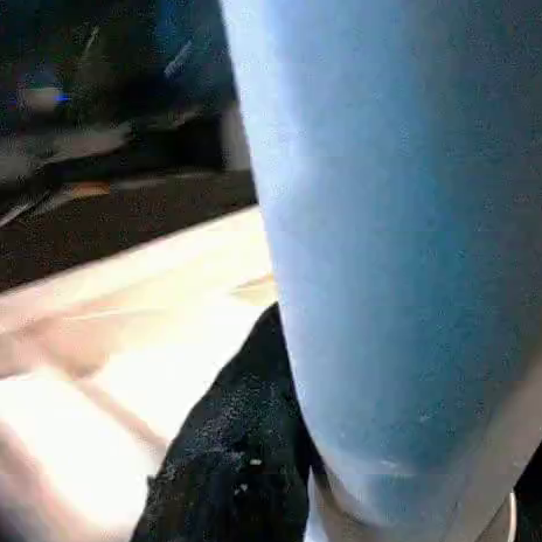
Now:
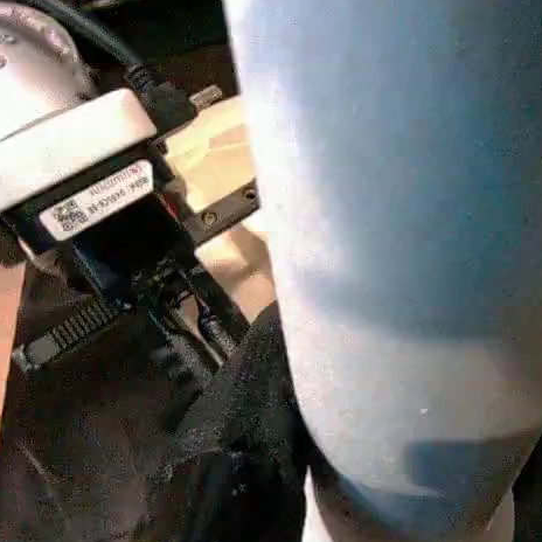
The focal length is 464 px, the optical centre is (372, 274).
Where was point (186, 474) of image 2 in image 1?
on the gripper
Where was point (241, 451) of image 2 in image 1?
on the gripper
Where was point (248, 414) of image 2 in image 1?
on the gripper
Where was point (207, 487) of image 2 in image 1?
on the gripper
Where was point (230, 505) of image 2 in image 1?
on the gripper
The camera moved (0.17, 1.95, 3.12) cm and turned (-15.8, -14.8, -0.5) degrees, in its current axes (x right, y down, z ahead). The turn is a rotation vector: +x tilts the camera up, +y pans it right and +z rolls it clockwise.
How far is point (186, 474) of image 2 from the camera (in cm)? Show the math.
Same point in image 1: it moves with the camera, so can't triangulate
Depth by eye ≈ 6.3 cm
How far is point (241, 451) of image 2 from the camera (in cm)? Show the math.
Same point in image 1: it moves with the camera, so can't triangulate
Depth by eye ≈ 6.6 cm
